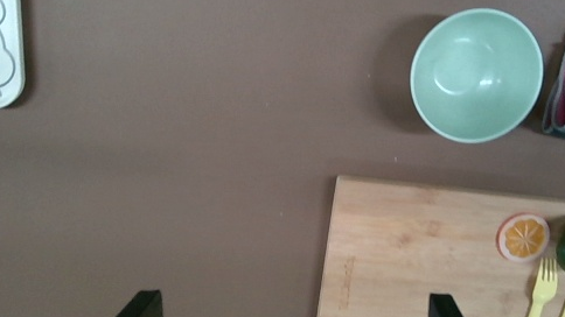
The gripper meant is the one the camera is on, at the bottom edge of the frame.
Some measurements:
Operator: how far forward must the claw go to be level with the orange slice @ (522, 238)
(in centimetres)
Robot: 31.3 centimetres.
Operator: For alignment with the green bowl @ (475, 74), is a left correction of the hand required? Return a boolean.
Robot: False
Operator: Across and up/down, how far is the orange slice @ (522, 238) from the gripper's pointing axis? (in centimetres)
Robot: Right by 22.2 centimetres / down by 8.3 centimetres.
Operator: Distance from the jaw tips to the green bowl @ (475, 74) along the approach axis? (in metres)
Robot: 0.287 metres.
